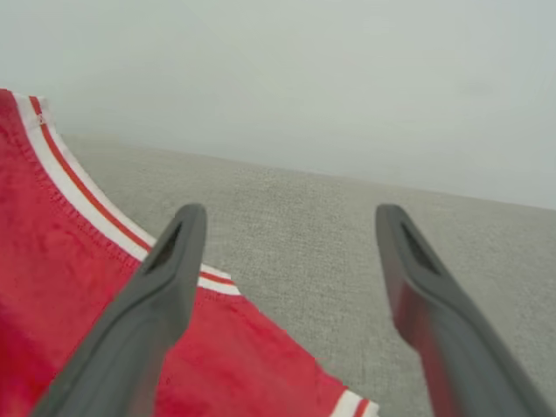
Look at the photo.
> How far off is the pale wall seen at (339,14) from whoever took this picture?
Looks like 49.8 centimeters.
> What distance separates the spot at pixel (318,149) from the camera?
59.1 centimeters, roughly.
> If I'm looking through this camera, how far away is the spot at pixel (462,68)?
I'd say 50.9 centimeters.
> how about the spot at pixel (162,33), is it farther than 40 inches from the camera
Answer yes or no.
No.
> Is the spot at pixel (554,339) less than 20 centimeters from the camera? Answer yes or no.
No.
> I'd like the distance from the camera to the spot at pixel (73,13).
54.4 centimeters.
